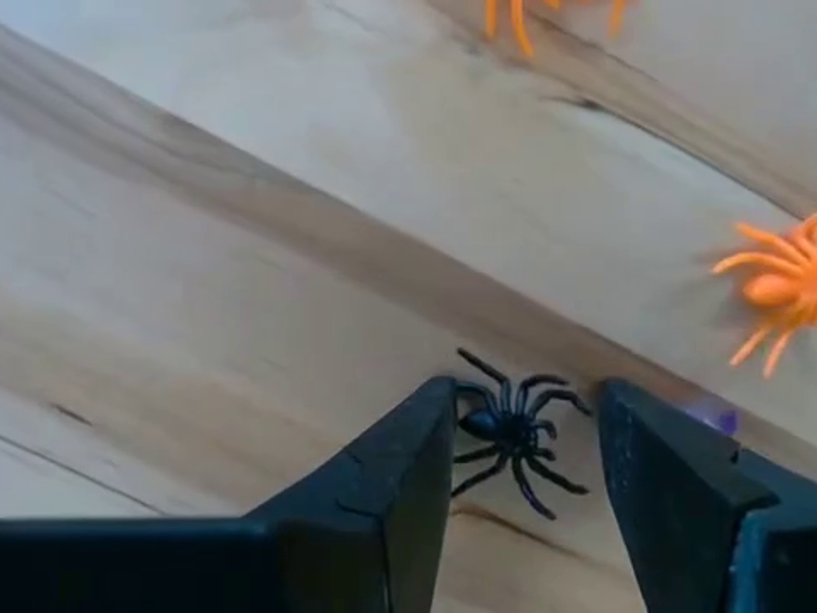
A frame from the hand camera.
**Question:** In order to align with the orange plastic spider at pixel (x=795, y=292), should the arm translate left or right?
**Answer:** right

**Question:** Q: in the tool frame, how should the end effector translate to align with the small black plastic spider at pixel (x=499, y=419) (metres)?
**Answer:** left 0.006 m / down 0.005 m

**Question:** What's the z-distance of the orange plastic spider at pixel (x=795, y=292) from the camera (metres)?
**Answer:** ~0.105 m

